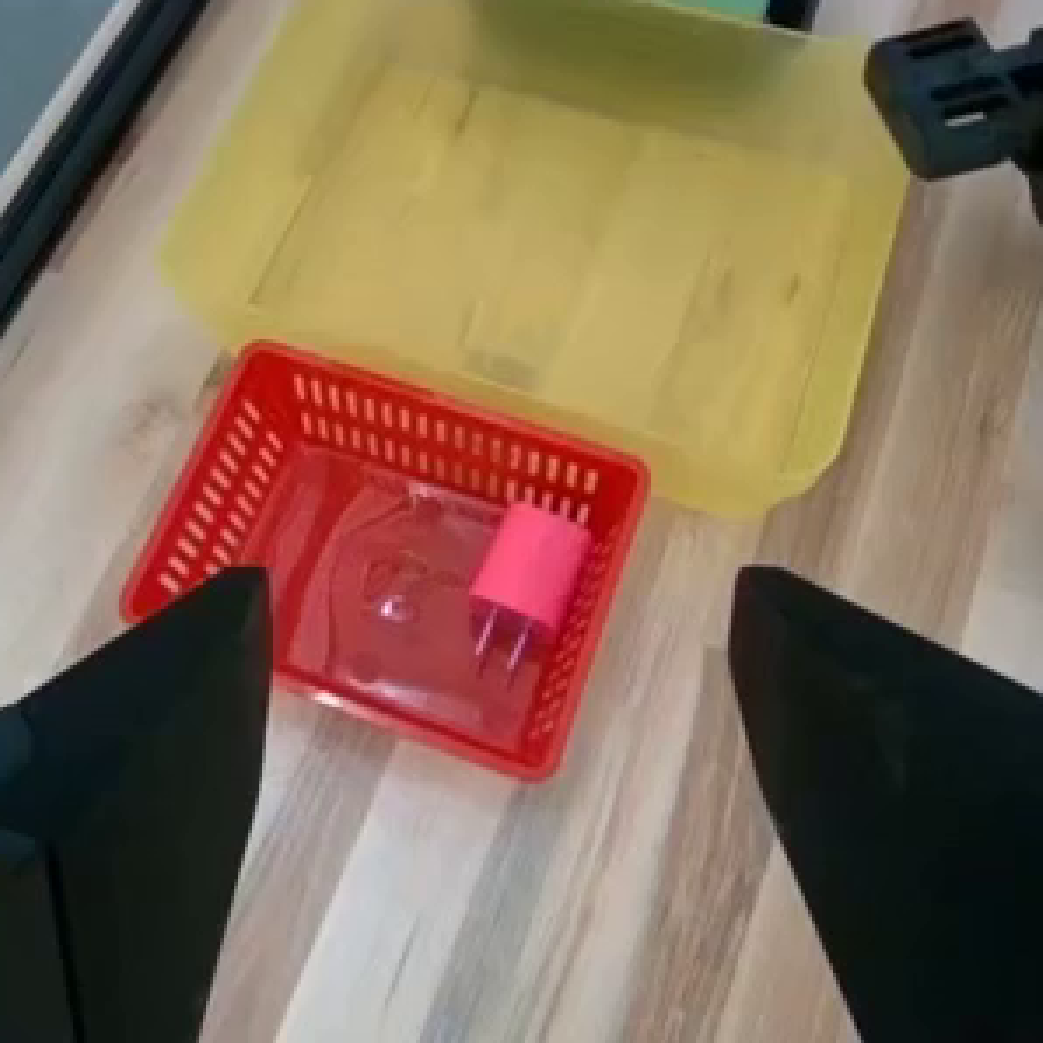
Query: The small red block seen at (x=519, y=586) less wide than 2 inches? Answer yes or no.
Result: yes
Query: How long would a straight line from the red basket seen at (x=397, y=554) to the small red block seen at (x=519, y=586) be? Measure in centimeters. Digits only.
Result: 5.9
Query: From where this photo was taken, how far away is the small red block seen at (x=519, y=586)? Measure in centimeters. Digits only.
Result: 39.4
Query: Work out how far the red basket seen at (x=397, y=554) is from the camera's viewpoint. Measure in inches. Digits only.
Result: 17.1
